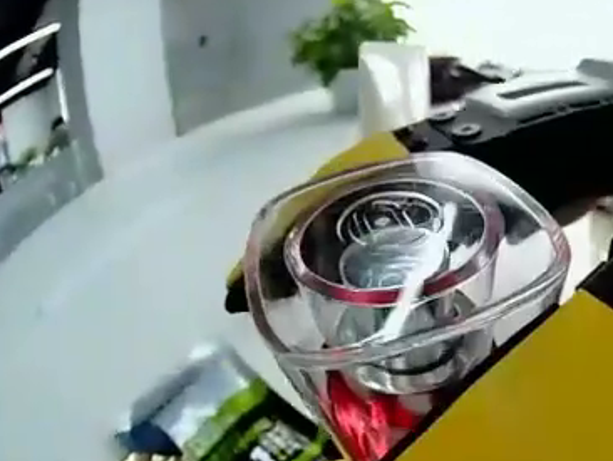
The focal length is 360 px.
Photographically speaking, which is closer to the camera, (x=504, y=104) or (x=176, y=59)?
(x=504, y=104)

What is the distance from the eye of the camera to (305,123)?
0.916 meters

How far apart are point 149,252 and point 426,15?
211.8 centimetres

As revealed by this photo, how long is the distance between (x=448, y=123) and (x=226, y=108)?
10.233 feet

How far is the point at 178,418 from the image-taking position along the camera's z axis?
0.209 metres

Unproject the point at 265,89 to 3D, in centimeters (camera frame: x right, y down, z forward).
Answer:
(-38.8, -111.1, 267.5)

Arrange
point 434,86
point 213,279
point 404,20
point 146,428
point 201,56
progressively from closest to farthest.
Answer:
point 146,428
point 213,279
point 404,20
point 434,86
point 201,56

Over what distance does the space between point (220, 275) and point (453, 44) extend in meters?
2.099

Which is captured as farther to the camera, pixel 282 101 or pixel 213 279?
pixel 282 101

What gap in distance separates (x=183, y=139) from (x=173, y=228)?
70.3cm

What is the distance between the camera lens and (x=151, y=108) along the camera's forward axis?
8.328 ft

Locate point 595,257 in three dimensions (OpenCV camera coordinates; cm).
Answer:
(27.4, 1.3, 26.0)

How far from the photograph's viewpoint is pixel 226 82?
278.1cm

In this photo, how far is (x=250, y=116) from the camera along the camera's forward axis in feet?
3.903

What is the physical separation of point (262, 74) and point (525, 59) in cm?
185.1

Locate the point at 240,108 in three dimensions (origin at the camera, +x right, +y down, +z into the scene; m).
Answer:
(-0.609, -1.029, 2.862)

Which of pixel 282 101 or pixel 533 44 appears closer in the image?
pixel 282 101

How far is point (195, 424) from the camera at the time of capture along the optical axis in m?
0.202

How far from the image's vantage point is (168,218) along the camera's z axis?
1.703 feet

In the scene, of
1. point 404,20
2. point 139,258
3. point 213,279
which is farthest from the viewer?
point 404,20

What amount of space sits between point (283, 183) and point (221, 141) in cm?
45.0

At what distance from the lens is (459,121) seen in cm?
7.7

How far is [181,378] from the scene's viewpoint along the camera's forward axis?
0.241 m
